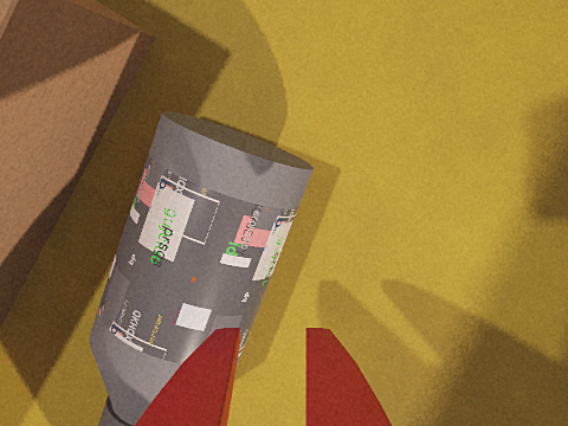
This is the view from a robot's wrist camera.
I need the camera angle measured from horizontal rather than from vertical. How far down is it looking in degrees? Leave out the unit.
78
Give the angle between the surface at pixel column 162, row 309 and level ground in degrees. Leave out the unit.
5
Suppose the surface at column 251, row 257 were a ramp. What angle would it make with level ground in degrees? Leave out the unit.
42
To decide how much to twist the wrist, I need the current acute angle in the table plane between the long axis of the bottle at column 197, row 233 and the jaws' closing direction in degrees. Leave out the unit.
68
